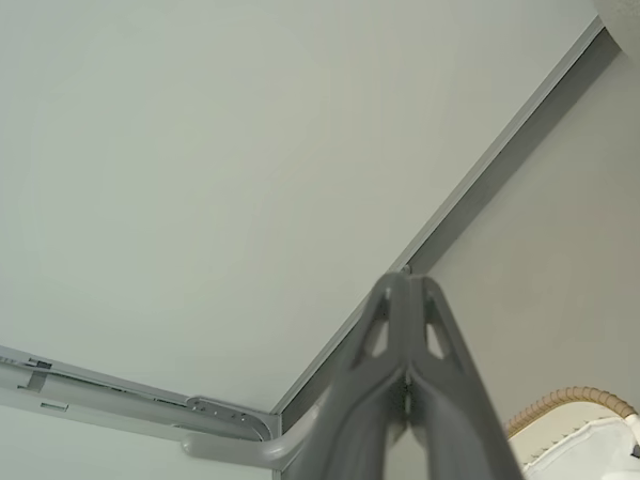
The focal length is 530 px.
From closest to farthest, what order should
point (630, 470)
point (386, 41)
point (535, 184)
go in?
point (630, 470) → point (386, 41) → point (535, 184)

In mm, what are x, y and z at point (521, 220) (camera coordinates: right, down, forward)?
(296, -28, 741)

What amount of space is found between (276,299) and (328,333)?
0.400ft

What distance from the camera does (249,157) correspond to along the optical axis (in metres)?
0.744

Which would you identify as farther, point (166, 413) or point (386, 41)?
point (166, 413)

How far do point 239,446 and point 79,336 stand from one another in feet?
1.054

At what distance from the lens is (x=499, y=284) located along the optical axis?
73.4 cm

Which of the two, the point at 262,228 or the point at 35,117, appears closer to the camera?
the point at 35,117

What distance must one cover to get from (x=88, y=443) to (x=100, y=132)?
455 millimetres

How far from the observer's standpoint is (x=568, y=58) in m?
0.680

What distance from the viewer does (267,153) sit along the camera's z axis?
0.741m

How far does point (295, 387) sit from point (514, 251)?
515mm

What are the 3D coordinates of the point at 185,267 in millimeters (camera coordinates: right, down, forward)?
(-204, 44, 843)

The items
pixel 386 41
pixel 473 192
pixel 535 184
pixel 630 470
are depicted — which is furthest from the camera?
pixel 473 192

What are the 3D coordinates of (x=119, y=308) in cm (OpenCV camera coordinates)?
(-31.6, 11.0, 88.1)

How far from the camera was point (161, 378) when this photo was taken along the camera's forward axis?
3.217ft

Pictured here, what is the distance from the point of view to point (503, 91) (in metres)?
0.704

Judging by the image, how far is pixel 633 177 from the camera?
23.42 inches

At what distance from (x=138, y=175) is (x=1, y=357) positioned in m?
0.421

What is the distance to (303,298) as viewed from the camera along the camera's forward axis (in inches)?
35.32

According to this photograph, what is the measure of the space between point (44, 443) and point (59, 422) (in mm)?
37

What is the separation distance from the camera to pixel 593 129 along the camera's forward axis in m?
0.683
